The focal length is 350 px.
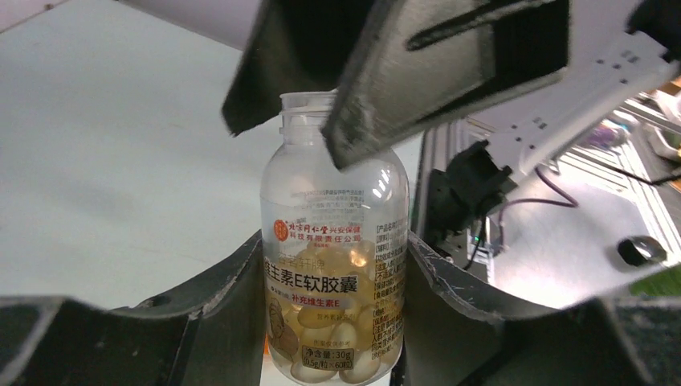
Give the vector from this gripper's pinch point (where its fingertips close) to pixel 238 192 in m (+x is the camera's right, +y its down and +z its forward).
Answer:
(-0.146, -0.020, 0.339)

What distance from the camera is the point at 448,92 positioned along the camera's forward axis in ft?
0.33

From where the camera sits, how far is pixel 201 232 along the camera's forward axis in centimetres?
43.7

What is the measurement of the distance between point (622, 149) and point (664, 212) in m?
0.20

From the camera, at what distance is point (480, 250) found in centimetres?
54.6

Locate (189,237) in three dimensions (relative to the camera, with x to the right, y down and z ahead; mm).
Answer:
(-191, 55, 429)

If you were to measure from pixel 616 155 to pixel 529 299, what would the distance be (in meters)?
0.60

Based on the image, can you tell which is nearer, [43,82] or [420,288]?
[420,288]

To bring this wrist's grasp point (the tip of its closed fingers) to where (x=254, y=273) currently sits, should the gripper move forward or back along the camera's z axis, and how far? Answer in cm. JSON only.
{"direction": "back", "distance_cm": 4.5}

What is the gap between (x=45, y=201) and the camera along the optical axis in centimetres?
40.5

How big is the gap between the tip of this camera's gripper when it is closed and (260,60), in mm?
88

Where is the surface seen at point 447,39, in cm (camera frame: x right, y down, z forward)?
(2.9, -4.3, 9.6)

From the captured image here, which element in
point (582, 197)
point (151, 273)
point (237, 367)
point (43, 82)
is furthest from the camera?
point (582, 197)

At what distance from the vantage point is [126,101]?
0.53 metres

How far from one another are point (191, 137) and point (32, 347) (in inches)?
21.17

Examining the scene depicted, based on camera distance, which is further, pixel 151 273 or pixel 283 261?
pixel 151 273

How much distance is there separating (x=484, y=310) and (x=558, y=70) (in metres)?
0.08

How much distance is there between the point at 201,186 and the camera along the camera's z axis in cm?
47.7

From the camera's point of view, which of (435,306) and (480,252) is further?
(480,252)

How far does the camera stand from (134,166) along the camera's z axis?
18.33 inches

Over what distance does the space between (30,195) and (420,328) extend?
494mm

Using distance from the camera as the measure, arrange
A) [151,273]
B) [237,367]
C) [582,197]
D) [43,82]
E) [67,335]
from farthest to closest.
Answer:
1. [582,197]
2. [43,82]
3. [151,273]
4. [237,367]
5. [67,335]

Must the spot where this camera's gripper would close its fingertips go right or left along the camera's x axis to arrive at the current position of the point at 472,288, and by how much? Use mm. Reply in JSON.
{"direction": "right", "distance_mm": 33}

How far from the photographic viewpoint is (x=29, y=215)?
391 millimetres

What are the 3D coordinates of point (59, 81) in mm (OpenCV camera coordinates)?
(-430, -169, 518)

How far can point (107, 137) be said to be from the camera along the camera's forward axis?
18.96 inches

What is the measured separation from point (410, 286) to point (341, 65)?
0.401 ft
